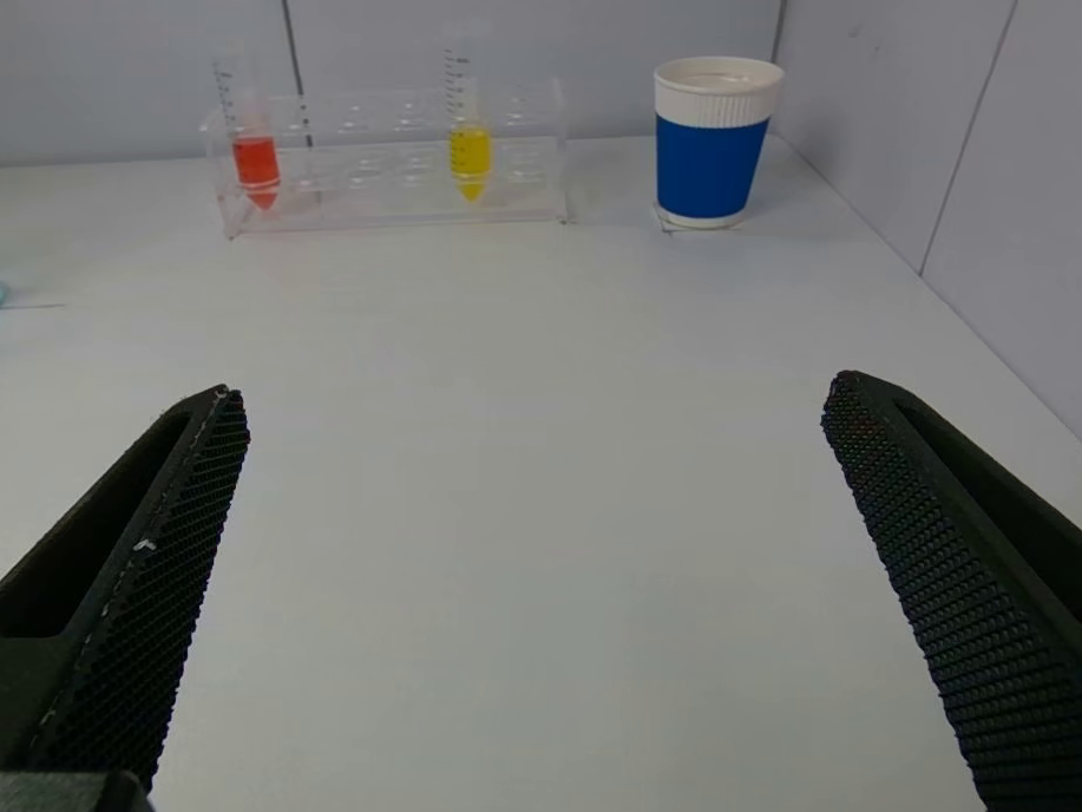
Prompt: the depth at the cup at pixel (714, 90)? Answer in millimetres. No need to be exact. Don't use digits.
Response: four hundred forty millimetres

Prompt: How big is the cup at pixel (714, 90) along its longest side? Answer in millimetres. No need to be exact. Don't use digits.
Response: one hundred eight millimetres

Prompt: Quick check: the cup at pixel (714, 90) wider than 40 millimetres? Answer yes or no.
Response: yes

